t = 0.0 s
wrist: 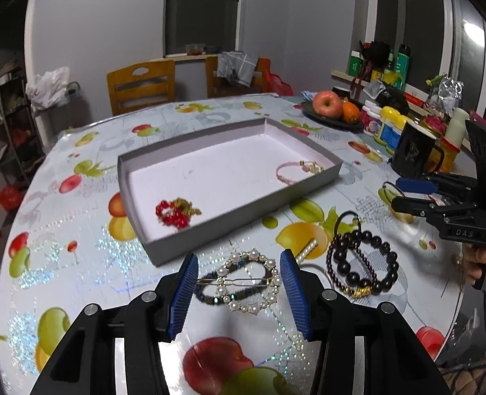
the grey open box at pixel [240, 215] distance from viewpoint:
21 cm
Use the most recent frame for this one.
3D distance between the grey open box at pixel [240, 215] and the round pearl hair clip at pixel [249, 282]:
7 cm
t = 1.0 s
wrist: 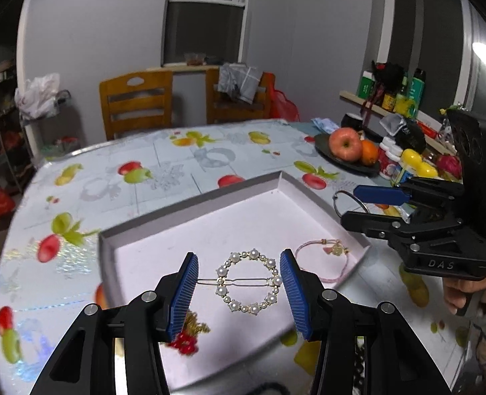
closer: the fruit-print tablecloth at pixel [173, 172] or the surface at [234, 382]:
the surface at [234, 382]
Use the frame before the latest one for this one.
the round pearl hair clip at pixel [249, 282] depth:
18 cm
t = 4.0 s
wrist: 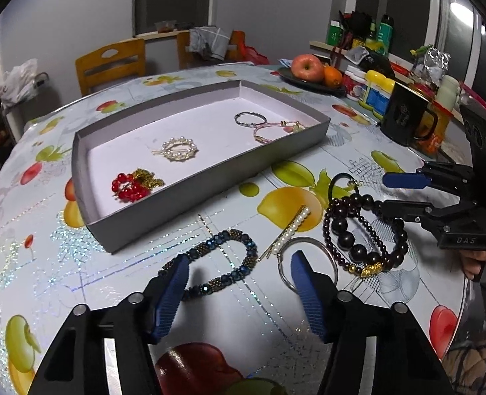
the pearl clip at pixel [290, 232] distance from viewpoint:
16 cm
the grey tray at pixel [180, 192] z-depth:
15 cm
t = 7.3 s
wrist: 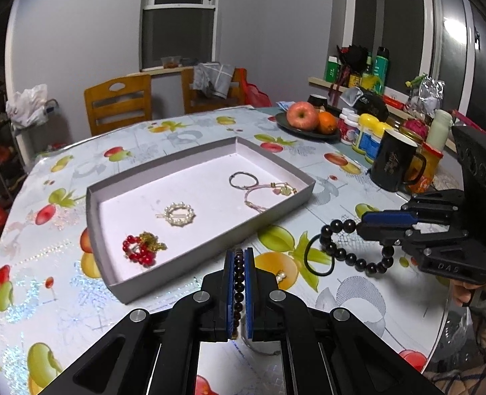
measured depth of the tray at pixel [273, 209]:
24 cm
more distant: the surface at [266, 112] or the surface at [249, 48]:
the surface at [249, 48]
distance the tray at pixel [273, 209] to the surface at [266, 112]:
57 cm
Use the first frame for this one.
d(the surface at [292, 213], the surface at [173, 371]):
21 cm
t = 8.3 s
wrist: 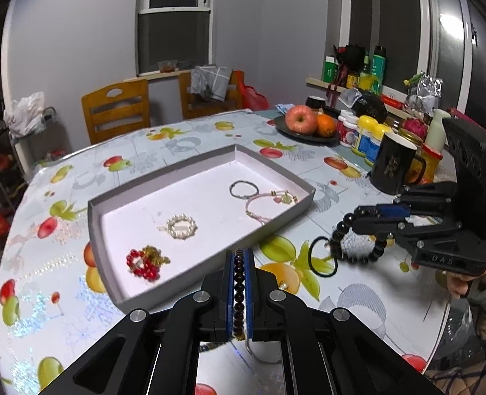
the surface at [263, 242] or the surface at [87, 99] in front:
the surface at [263, 242]
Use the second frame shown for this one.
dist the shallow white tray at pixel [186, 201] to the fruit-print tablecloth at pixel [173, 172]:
14 cm
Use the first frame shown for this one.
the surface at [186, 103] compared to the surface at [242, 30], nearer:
the surface at [186, 103]
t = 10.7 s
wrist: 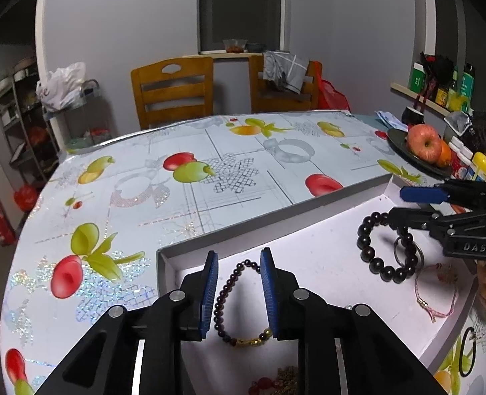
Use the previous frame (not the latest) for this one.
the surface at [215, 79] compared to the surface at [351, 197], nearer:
the surface at [351, 197]
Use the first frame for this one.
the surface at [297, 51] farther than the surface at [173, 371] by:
105 cm
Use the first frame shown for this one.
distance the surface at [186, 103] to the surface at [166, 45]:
89 cm
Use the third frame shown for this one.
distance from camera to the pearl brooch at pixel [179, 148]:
23 cm
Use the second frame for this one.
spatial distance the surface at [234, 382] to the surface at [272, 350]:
5 cm
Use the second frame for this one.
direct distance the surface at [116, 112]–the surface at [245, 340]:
118 cm
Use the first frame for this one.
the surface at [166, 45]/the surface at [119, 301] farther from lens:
the surface at [166, 45]
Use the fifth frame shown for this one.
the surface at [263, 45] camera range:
122 cm
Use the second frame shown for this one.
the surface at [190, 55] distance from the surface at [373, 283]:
135 cm
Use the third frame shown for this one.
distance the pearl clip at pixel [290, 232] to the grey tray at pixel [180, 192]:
9 cm
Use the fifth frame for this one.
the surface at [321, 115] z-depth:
54 cm
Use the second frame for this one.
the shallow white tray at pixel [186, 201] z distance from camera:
27 cm
